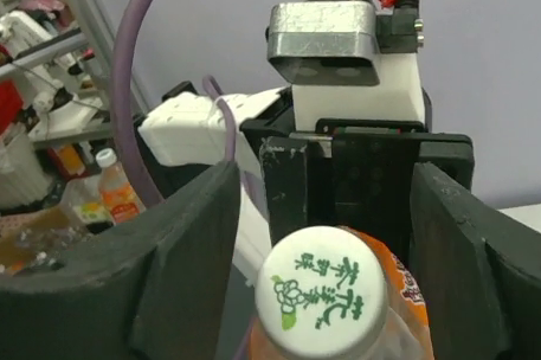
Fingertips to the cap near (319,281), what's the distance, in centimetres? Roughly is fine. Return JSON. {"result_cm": 4}
